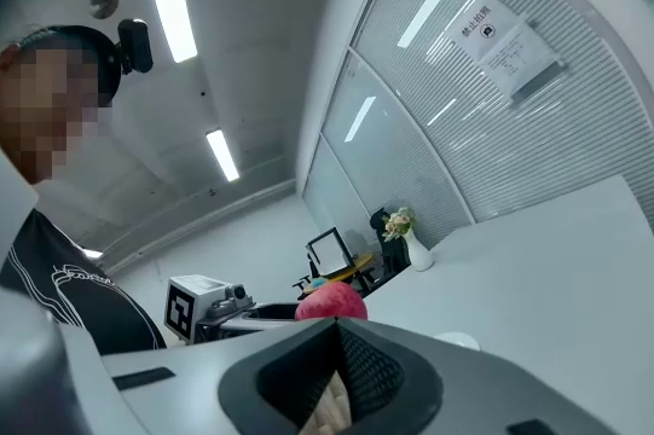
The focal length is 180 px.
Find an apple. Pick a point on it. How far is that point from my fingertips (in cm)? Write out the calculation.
Where the fingertips would meet: pixel (330, 316), depth ≈ 10.7 cm
Apple: pixel (329, 303), depth ≈ 16.4 cm
Ahead = object depth - fingertip depth = 16.4 - 10.7 = 5.7 cm
Right of the fingertips ≈ -0.5 cm
Down from the fingertips ≈ 1.5 cm
Straight-line distance = √(ahead² + right² + down²) = √(5.7² + (-0.5)² + 1.5²) = 5.9 cm
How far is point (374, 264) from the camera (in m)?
2.392
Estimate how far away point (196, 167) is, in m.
3.055
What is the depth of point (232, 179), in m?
2.918
